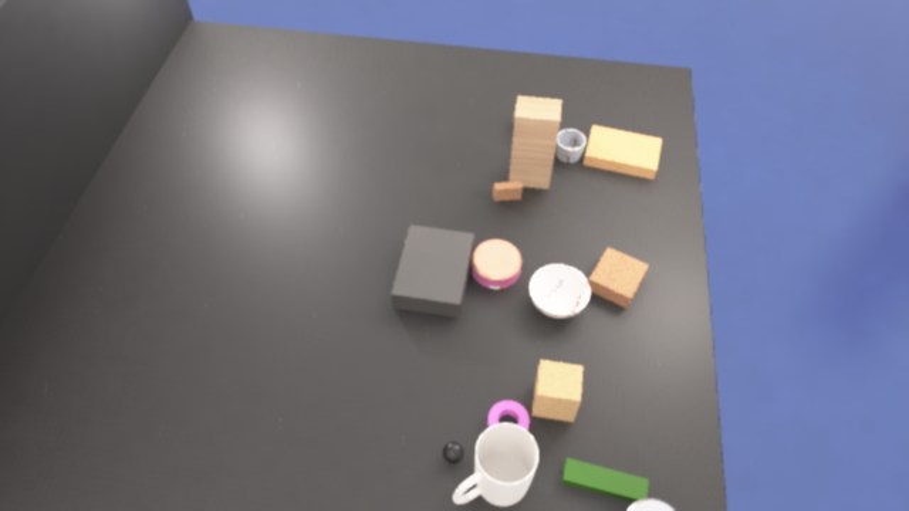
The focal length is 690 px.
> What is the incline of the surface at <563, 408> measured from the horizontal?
90°
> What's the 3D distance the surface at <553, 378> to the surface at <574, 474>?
14 cm
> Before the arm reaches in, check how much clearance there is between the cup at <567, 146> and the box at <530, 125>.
3 cm
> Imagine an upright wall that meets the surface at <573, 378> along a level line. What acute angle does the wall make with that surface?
90°
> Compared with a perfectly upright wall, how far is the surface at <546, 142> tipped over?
0°
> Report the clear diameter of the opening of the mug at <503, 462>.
8 cm
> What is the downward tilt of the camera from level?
54°
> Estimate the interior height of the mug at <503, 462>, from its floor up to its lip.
10 cm
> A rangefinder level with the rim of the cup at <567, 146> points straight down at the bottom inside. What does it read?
4 cm
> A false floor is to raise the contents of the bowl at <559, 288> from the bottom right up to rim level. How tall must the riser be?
4 cm
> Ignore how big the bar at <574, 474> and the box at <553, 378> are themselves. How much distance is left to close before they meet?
6 cm
